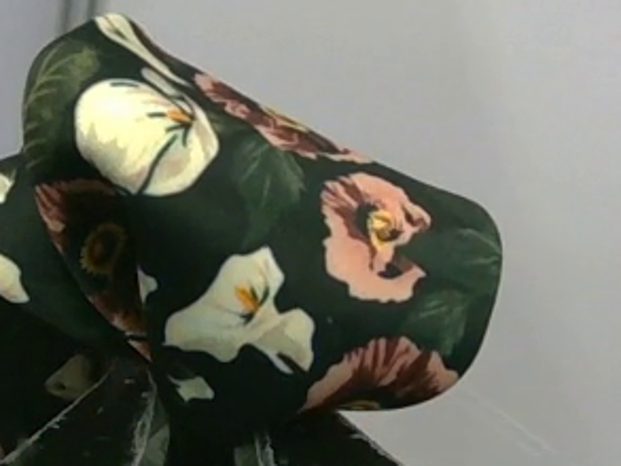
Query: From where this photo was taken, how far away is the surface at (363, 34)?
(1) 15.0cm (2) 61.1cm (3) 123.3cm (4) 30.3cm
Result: 2
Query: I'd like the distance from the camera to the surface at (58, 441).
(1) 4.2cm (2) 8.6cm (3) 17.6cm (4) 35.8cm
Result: 2
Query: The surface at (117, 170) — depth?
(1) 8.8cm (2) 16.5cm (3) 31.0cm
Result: 1
